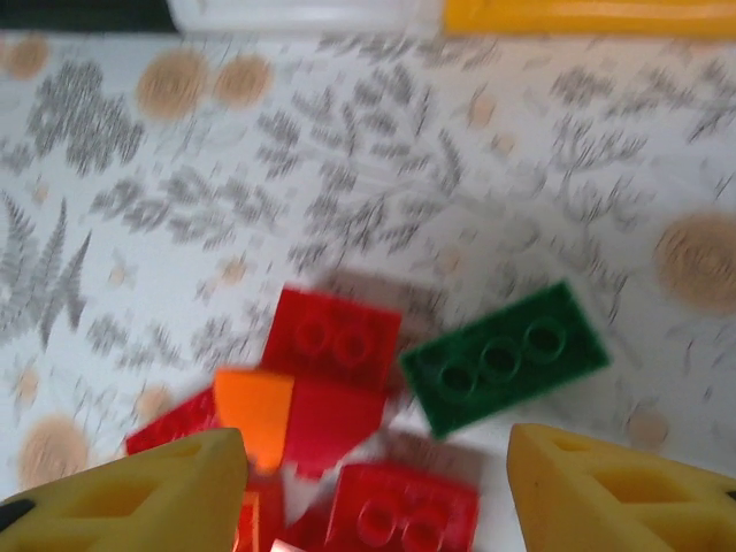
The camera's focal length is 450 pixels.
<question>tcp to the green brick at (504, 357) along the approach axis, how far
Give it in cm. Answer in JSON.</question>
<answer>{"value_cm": 5.7}</answer>
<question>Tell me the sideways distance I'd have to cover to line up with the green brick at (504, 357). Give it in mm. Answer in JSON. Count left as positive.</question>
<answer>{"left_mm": -45}</answer>
